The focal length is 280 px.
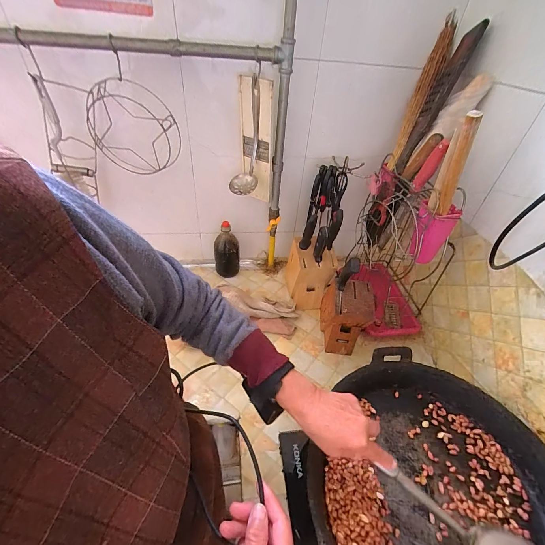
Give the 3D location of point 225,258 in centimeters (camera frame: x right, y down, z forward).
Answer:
(-14.5, -4.4, 86.7)

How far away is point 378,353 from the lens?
0.569 m

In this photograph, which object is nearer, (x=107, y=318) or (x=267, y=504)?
(x=107, y=318)

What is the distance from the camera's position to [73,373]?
18.3 cm

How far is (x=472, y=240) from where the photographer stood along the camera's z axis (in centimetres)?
58.7

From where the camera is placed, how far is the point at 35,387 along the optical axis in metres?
0.164

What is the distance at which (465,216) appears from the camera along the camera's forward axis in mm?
615

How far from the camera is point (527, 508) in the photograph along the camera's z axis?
0.444m

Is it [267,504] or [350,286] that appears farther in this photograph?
[350,286]

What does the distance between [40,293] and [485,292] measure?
0.704 m

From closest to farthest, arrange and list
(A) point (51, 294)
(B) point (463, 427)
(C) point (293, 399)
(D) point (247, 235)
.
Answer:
(A) point (51, 294) → (C) point (293, 399) → (B) point (463, 427) → (D) point (247, 235)

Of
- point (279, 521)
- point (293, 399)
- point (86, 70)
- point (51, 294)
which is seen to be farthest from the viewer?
point (86, 70)

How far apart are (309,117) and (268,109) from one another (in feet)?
0.710

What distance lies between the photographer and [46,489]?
0.168 m

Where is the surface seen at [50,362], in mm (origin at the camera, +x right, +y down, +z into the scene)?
(-135, 55, 170)

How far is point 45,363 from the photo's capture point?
168 mm

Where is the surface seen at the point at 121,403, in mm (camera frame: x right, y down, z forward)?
(-115, 99, 211)

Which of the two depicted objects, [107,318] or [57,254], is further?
[107,318]

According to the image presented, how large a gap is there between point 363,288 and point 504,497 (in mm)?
418

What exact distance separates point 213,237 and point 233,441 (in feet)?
2.824

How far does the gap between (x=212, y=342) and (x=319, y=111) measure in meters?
0.994

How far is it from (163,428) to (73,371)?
0.097m

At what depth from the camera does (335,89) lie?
2.758 feet
